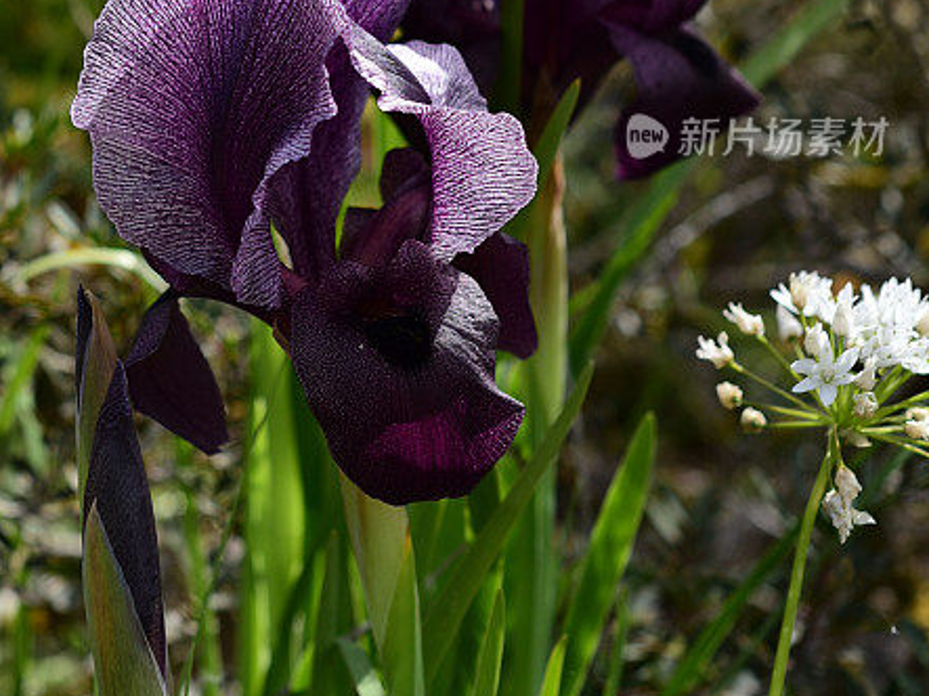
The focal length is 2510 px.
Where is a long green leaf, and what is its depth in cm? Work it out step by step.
Location: (493, 539)
Edge pixels: (426, 686), (590, 363)
Span in the image = sqrt((590 - 426)^2 + (686 - 363)^2) = 362 px
Actual span: about 5.7 cm
Depth = focal length * actual span / span in the image = 2510 * 5.7 / 362 = 39.5 cm
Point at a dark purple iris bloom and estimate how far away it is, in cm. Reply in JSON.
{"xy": [282, 172], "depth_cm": 36.6}
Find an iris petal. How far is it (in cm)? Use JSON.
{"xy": [231, 93], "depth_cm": 36.0}
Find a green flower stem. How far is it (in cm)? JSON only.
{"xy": [539, 420], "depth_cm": 44.5}
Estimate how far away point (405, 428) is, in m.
0.35
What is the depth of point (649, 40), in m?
0.43
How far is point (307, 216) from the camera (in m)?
0.37
